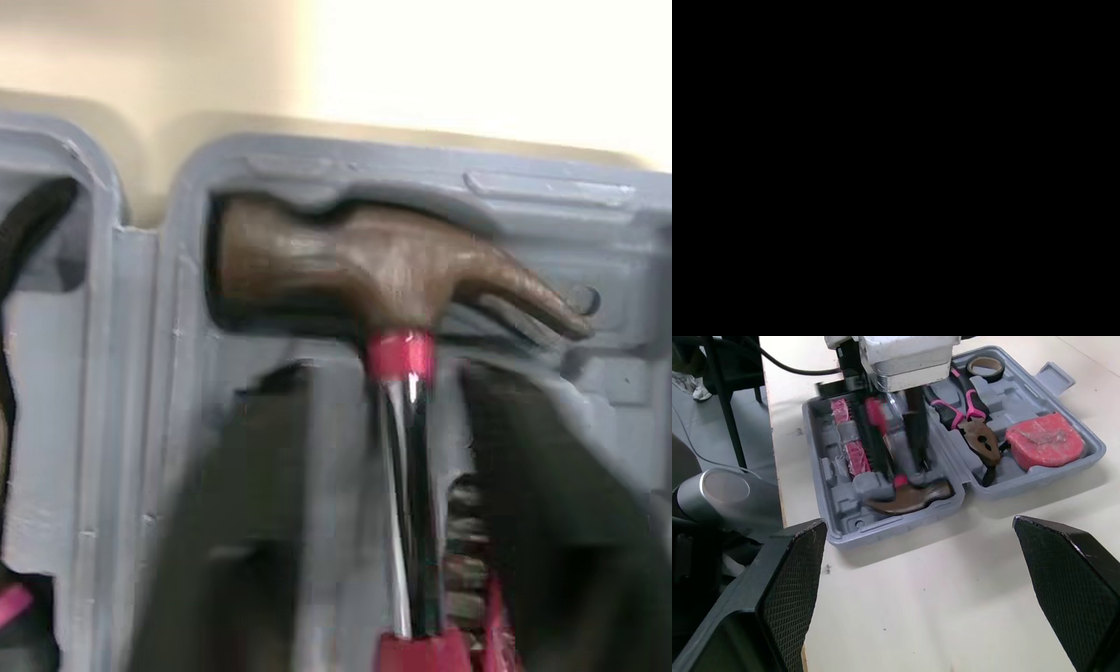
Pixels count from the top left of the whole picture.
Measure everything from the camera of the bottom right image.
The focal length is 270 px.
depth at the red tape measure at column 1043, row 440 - 24 cm
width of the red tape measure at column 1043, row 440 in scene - 6 cm
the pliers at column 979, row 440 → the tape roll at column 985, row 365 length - 13 cm
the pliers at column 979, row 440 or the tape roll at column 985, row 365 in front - the pliers
